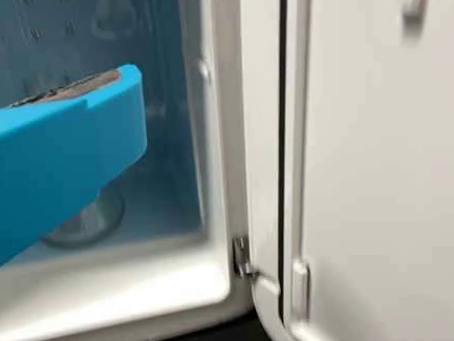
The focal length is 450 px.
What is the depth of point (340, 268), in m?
0.24
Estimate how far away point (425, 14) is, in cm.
16.4
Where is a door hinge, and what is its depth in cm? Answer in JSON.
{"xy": [244, 270], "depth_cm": 30.7}
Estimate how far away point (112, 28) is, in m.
0.45
